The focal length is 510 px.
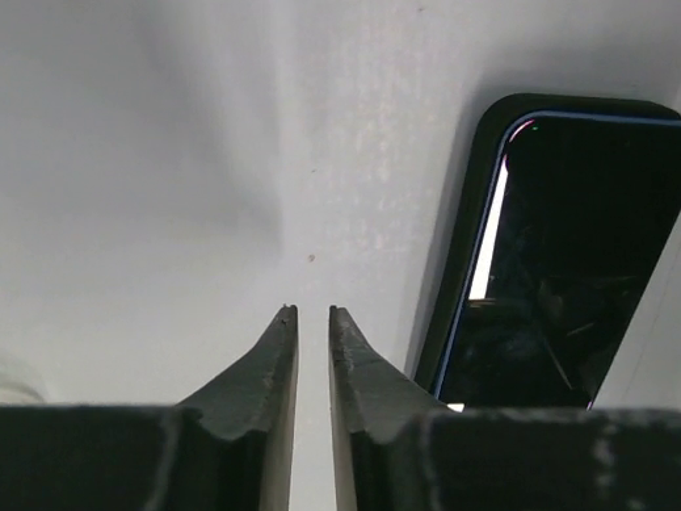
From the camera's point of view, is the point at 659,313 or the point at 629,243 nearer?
the point at 629,243

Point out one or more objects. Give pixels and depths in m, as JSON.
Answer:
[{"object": "phone", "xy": [564, 255], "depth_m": 0.187}]

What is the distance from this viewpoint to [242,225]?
0.170 metres

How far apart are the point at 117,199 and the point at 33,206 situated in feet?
0.081

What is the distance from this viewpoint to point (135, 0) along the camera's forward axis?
0.132 m

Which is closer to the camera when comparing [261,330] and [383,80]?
[383,80]

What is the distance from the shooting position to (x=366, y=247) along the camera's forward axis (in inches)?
7.29

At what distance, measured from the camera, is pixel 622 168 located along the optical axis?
0.173m

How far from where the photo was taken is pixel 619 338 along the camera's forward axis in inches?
8.36

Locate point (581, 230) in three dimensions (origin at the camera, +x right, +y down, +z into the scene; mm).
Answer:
(85, -9, 183)

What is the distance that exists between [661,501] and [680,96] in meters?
0.195

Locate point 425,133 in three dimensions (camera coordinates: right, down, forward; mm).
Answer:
(28, -40, 168)

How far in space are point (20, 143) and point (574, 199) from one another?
174 millimetres

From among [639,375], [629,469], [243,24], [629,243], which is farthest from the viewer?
[639,375]

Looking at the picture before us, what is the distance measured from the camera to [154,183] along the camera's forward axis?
6.16 inches

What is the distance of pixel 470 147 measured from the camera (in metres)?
0.175

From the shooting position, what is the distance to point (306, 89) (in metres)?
0.153

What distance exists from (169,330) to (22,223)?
2.36 inches
